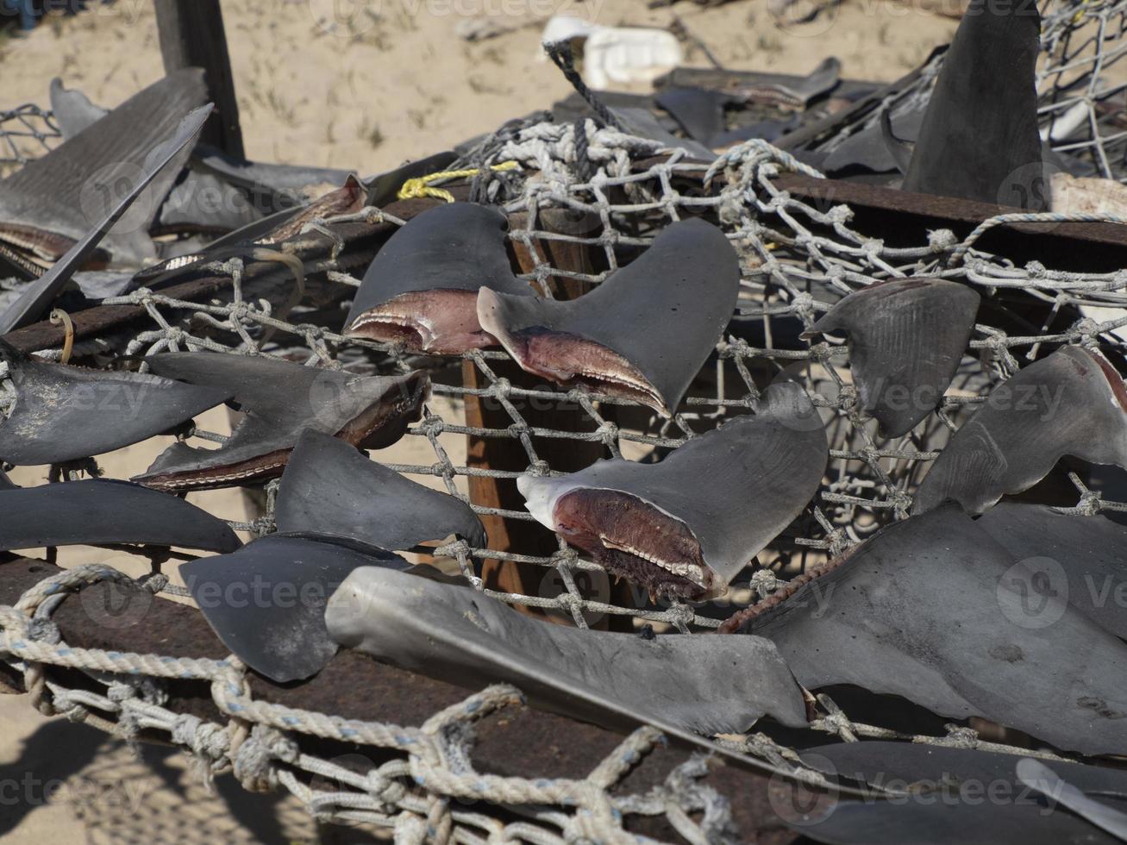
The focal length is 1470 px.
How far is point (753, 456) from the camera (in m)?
0.945
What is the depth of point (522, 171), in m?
1.236
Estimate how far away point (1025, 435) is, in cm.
93.6
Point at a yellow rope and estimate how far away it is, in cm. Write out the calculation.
Location: (439, 193)
Endpoints: (396, 195), (518, 165)
Size in pixels = √((518 - 396)² + (195 - 165)²) = 126 px
Physical size ≈ 10.9 cm
Distance from the camera = focal length × physical size / size in pixels = 1470 × 10.9 / 126 = 127.2 cm
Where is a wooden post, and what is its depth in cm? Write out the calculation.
Location: (547, 447)
Endpoints: (523, 609), (547, 209)
Size in pixels = √((547 - 523)² + (609 - 209)²) = 401 px
Physical size ≈ 33.3 cm
Distance from the camera = focal length × physical size / size in pixels = 1470 × 33.3 / 401 = 122.1 cm
